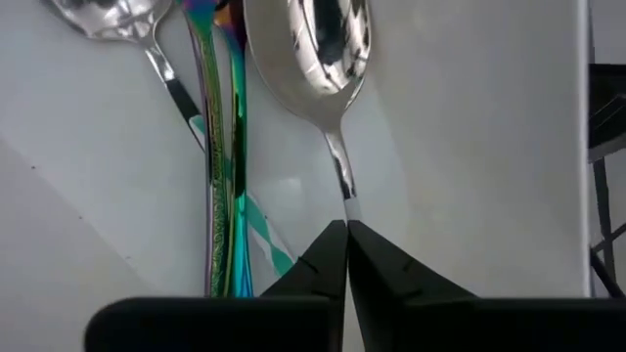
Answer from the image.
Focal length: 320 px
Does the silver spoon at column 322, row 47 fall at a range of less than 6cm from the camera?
No

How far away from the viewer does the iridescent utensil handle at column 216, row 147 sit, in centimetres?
12.2cm

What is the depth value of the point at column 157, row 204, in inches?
5.0in

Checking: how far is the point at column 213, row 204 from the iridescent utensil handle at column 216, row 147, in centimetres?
2.3cm

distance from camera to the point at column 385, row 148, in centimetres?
14.6cm

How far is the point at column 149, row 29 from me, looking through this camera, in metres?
0.103m

